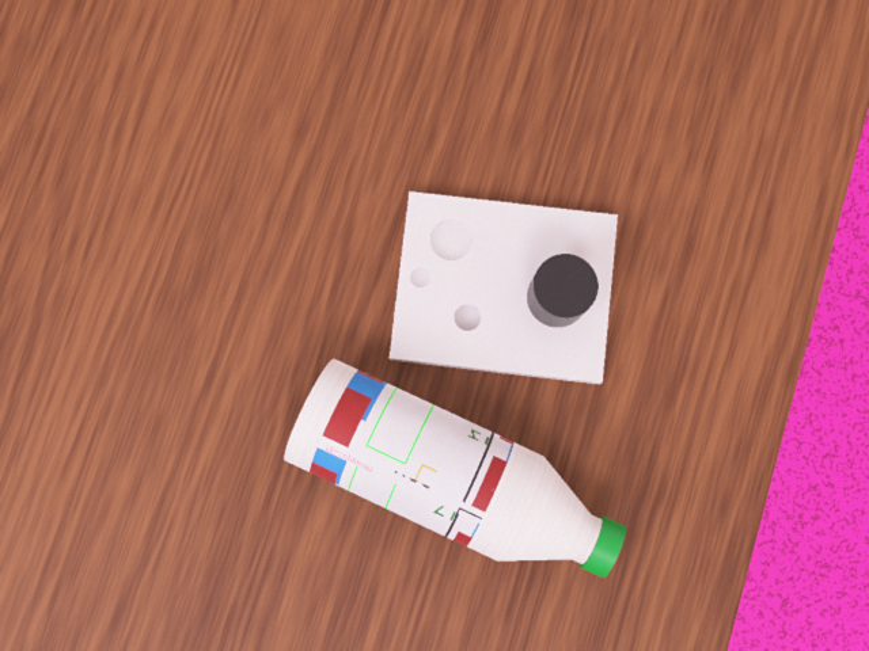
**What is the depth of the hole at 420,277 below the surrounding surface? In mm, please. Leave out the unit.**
3

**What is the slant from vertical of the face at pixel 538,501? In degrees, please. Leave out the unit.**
61

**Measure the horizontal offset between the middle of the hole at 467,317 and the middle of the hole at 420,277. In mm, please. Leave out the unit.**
36

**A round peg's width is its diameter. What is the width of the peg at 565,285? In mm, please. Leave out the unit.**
35

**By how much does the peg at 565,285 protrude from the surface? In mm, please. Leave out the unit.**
38

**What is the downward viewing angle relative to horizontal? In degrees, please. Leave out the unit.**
82

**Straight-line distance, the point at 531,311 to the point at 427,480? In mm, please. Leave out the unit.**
122

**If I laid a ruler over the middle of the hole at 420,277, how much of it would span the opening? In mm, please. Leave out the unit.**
12

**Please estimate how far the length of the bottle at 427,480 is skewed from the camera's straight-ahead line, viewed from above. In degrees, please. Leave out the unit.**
68

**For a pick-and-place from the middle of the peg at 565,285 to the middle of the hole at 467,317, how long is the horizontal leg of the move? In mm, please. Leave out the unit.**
53

